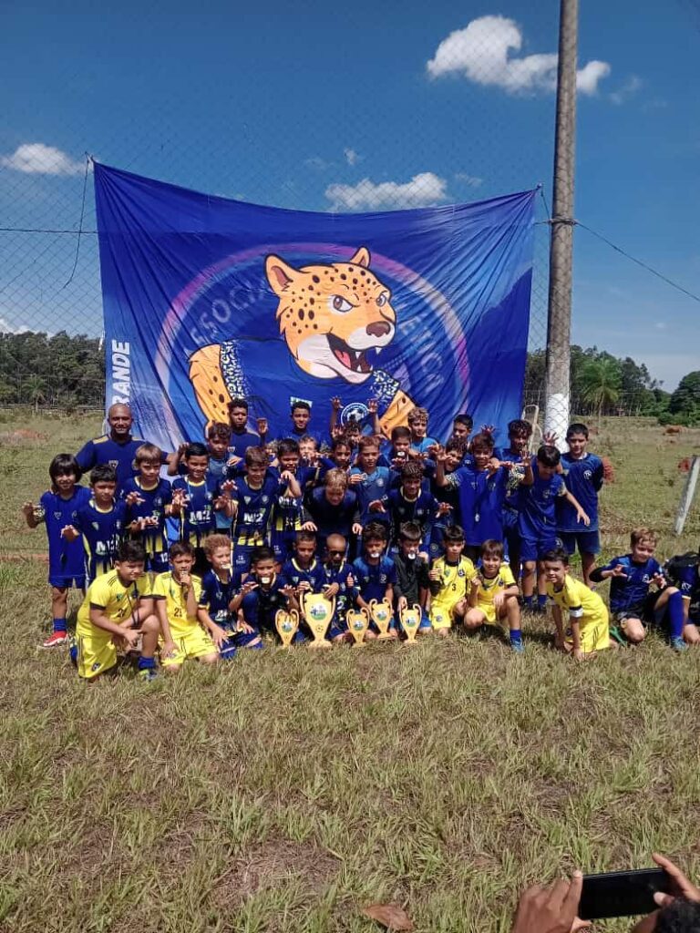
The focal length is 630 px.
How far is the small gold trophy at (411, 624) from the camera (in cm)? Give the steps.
Edges: (405, 606), (409, 643)
True size: about 31.6 cm
Size in pixels = sqrt((409 - 405)^2 + (643 - 606)^2) = 37 px
Distance from the camera = focal length * true size / size in pixels = 630 * 31.6 / 37 = 538.1 cm
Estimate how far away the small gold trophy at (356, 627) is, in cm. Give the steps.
Edges: (357, 610), (358, 646)
True size: about 29.8 cm
Size in pixels = sqrt((358 - 357)^2 + (646 - 610)^2) = 36 px
Distance from the camera = focal length * true size / size in pixels = 630 * 29.8 / 36 = 521.5 cm
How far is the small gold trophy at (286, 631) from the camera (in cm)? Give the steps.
Edges: (286, 610), (283, 648)
True size: about 30.9 cm
Size in pixels = sqrt((286 - 283)^2 + (648 - 610)^2) = 38 px
Distance from the camera = focal length * true size / size in pixels = 630 * 30.9 / 38 = 512.3 cm
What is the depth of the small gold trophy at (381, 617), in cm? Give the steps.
Edges: (383, 600), (385, 639)
True size: about 33.0 cm
Size in pixels = sqrt((385 - 383)^2 + (639 - 600)^2) = 39 px
Distance from the camera = focal length * true size / size in pixels = 630 * 33.0 / 39 = 533.1 cm
